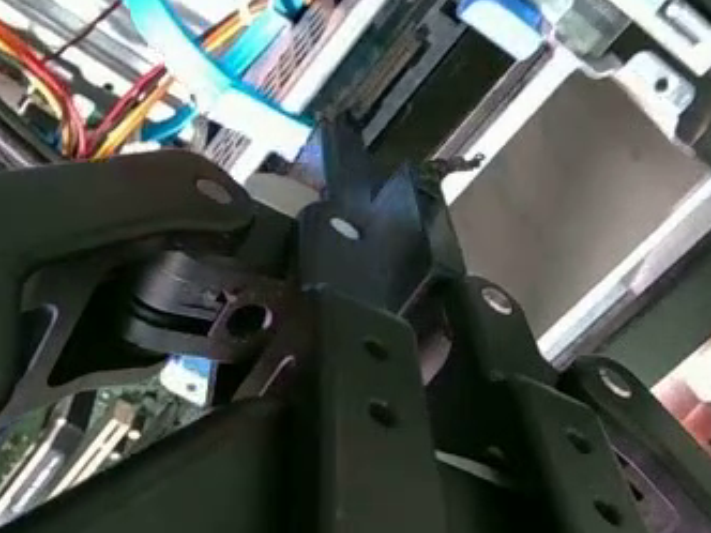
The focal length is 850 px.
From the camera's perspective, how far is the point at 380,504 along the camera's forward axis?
0.073 m

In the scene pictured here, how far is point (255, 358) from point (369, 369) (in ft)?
0.105

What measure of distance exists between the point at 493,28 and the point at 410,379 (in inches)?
3.81

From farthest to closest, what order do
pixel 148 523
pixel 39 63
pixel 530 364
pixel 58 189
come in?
1. pixel 39 63
2. pixel 530 364
3. pixel 58 189
4. pixel 148 523

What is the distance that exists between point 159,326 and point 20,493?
10.05 inches

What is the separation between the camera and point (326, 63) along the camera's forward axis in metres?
0.182

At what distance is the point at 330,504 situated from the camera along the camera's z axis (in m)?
0.070

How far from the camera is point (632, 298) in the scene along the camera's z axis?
0.194 meters

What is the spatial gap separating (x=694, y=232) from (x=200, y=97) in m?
0.109

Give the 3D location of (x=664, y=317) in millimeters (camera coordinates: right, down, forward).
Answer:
(68, 11, 192)

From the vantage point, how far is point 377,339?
0.095 meters

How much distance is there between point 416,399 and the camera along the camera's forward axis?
9.0cm

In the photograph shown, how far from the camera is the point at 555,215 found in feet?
0.849

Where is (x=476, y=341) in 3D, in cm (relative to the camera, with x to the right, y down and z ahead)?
(1.6, 1.0, 11.4)

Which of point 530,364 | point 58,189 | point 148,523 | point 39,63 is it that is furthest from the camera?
point 39,63

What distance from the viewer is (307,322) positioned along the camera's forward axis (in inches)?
3.81

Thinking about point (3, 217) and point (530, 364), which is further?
point (530, 364)

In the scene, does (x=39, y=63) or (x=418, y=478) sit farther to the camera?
(x=39, y=63)

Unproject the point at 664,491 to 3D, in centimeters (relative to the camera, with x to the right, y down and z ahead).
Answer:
(3.9, 2.8, 10.9)

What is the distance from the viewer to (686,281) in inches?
7.37

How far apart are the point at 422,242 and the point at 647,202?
3.67 inches

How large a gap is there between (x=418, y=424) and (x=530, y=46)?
10.5cm
